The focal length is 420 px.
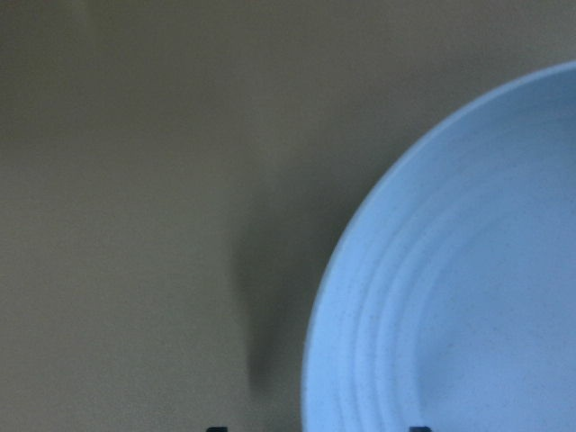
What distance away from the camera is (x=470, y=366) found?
0.165 m

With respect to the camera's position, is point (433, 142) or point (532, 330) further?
point (532, 330)

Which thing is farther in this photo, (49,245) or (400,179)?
(49,245)

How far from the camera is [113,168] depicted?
16.7 cm

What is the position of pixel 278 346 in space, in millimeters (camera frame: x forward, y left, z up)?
(169, 4, -52)

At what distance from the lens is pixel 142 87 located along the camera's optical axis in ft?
0.546

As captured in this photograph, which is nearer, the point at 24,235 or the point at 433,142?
the point at 433,142

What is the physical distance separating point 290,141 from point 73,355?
123 mm

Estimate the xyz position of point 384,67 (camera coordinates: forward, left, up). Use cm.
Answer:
(16.5, -3.8, 5.9)

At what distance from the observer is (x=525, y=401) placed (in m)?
0.165

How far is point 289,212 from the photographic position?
0.549ft

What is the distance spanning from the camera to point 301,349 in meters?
0.169

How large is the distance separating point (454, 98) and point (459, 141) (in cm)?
2.7

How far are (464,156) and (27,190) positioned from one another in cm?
17.1

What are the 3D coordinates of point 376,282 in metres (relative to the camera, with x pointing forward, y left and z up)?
(0.159, -0.033, -0.024)

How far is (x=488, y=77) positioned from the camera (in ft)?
0.543

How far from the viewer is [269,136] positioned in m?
0.166

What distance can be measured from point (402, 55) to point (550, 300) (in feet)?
0.370

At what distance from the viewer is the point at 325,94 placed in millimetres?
166

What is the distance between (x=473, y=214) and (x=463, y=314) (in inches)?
1.56

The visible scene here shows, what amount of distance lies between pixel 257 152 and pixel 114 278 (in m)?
0.077
